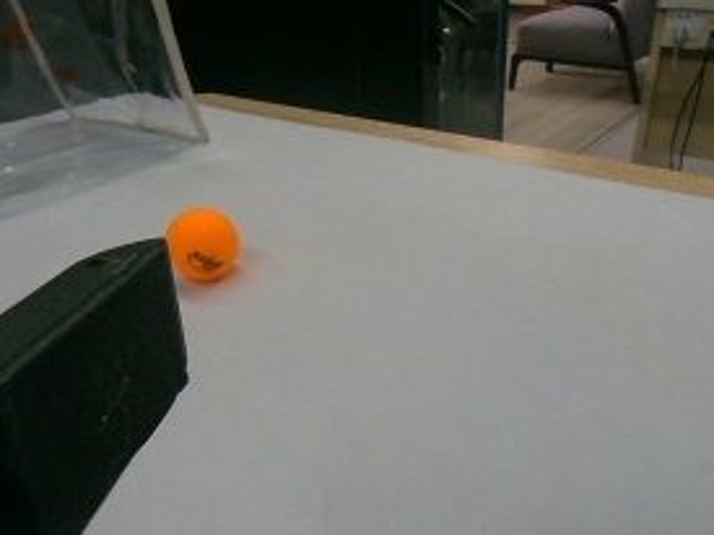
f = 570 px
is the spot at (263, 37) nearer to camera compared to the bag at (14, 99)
No
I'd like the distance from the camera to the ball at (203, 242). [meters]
It's roughly 0.313 m from the lens.
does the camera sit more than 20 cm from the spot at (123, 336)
No
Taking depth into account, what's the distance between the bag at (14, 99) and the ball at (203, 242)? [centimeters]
Estimated: 33.9 cm.
